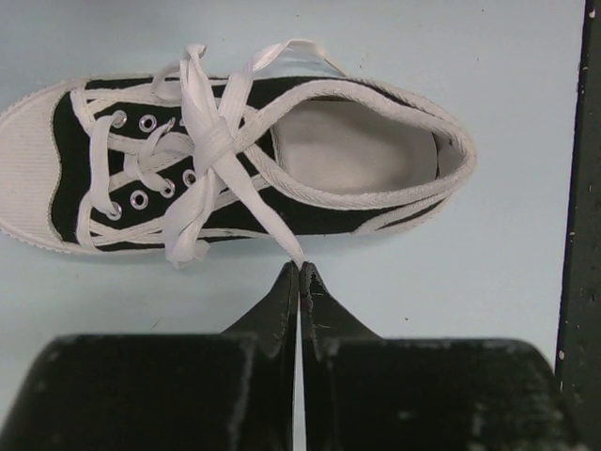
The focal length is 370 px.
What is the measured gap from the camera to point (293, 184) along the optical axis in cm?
14.1

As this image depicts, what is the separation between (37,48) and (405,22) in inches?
8.51

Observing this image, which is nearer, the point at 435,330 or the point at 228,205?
the point at 228,205

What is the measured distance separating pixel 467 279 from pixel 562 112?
119 millimetres

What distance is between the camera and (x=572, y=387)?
236 millimetres

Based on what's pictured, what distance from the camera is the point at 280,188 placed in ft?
0.465

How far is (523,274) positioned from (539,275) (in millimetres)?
11

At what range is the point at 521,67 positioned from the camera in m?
0.222

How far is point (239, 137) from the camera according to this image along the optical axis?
0.140 m

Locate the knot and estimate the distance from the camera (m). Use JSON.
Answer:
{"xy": [214, 141], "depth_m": 0.126}

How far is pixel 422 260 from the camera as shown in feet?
0.747

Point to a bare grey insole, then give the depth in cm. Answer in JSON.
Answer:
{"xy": [357, 150], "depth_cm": 18.7}

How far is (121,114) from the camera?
171 mm

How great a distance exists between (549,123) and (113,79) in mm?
251

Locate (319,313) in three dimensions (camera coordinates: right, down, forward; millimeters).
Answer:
(4, 22, 94)

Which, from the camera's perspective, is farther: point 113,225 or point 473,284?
point 473,284

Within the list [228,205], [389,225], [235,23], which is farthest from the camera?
[235,23]

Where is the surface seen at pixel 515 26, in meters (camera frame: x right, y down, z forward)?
(0.128, -0.122, 0.221)

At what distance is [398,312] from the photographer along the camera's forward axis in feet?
0.752
